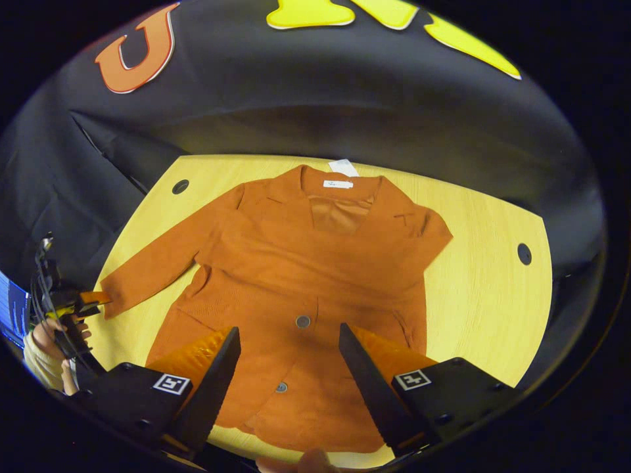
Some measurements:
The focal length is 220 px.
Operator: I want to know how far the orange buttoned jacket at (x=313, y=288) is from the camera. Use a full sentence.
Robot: Looking through the camera, the orange buttoned jacket at (x=313, y=288) is about 11.6 inches away.
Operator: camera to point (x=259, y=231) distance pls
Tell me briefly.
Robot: The range from the camera to point (x=259, y=231) is 14.1 inches.
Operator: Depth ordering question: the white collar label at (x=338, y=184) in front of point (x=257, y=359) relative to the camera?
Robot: no
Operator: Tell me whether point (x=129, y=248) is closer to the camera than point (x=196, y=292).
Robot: no
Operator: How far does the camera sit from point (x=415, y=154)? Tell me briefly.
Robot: The camera's distance to point (x=415, y=154) comes out to 14.1 inches.
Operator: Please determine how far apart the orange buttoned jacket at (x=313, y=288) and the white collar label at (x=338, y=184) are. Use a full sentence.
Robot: Measured in 3D, the distance from the orange buttoned jacket at (x=313, y=288) to the white collar label at (x=338, y=184) is 9.2 inches.
